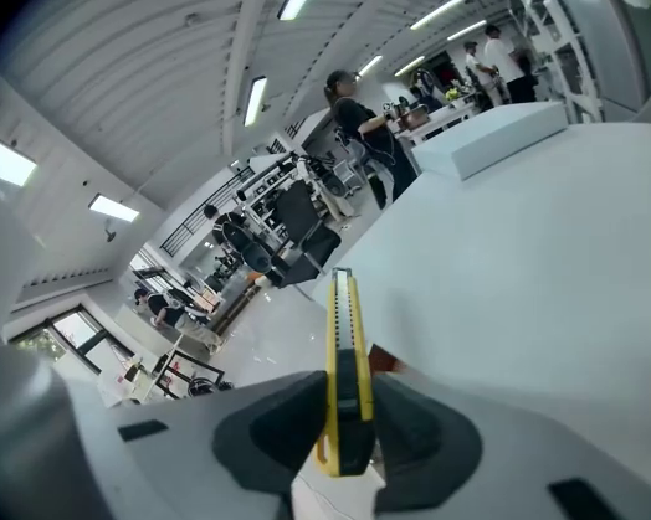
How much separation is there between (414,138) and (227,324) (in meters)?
4.473

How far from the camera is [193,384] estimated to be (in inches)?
63.85

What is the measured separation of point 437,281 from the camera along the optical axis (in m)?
0.177

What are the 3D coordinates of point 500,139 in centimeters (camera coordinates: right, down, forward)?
(30.4, -23.3, 22.8)

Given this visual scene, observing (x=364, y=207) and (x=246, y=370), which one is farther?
(x=364, y=207)

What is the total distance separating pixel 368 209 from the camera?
323.4 cm

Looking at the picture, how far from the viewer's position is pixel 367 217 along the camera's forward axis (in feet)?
9.533

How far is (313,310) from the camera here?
1.859 m

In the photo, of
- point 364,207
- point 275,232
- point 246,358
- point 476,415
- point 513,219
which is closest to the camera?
point 476,415

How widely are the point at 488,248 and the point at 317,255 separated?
1354 mm

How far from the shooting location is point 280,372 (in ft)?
4.757

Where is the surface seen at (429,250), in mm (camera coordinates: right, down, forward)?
(134, -15, 223)

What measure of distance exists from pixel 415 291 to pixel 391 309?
0.111 feet

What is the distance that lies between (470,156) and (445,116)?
145.7 cm

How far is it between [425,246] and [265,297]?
11.228ft

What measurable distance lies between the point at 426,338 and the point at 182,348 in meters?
4.158

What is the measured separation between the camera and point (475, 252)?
166 mm

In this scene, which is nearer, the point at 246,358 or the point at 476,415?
the point at 476,415

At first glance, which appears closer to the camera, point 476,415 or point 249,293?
point 476,415

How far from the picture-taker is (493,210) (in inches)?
7.30

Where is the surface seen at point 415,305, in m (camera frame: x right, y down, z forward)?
(0.092, 0.047, 0.175)

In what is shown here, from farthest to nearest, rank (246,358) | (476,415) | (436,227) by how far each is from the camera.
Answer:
1. (246,358)
2. (436,227)
3. (476,415)

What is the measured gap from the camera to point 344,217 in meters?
3.732
